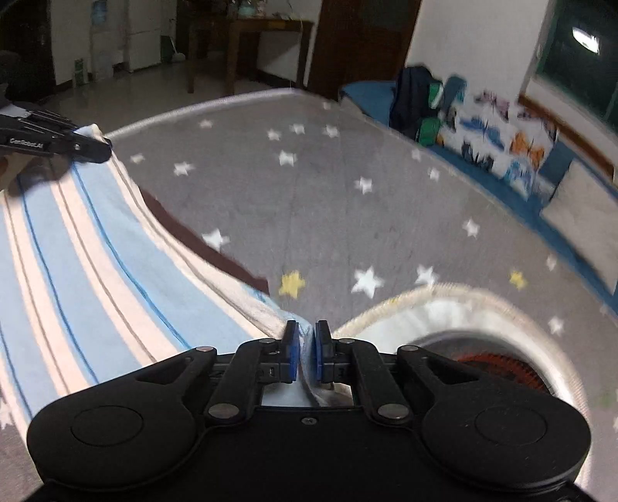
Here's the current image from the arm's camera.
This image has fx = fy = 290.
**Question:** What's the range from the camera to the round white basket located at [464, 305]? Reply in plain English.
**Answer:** The z-distance from the camera to the round white basket located at [464, 305] is 23.2 cm.

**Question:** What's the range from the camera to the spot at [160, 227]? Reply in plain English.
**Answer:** The z-distance from the camera to the spot at [160, 227] is 22.5 cm.

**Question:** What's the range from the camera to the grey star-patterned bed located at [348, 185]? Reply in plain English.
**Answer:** The z-distance from the camera to the grey star-patterned bed located at [348, 185] is 32.0 cm.

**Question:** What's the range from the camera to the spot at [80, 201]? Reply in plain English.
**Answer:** The z-distance from the camera to the spot at [80, 201] is 21.2 cm.

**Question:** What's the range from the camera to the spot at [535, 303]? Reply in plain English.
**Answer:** The z-distance from the camera to the spot at [535, 303] is 24.6 cm.

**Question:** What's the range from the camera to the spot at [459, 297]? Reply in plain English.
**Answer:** The z-distance from the camera to the spot at [459, 297] is 23.7 cm.

